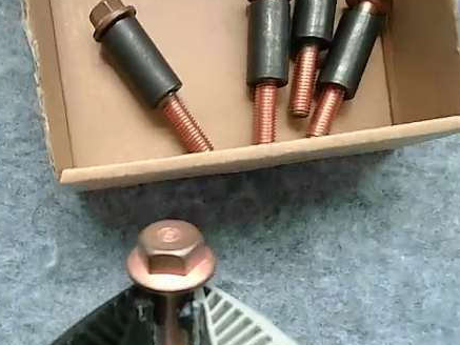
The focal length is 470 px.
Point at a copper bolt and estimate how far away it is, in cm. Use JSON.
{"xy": [306, 60], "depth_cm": 20.7}
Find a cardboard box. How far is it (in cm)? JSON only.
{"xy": [105, 141], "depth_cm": 20.6}
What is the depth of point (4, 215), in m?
0.203
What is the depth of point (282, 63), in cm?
20.1
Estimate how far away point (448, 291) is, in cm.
22.7
